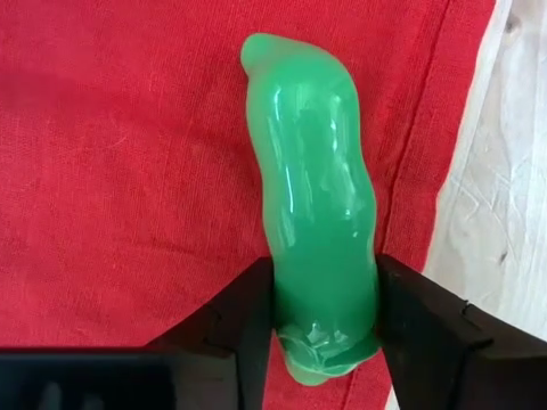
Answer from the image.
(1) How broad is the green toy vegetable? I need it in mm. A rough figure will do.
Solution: 26 mm
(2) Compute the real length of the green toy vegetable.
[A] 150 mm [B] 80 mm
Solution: B
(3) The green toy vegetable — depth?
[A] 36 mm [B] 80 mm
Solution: B
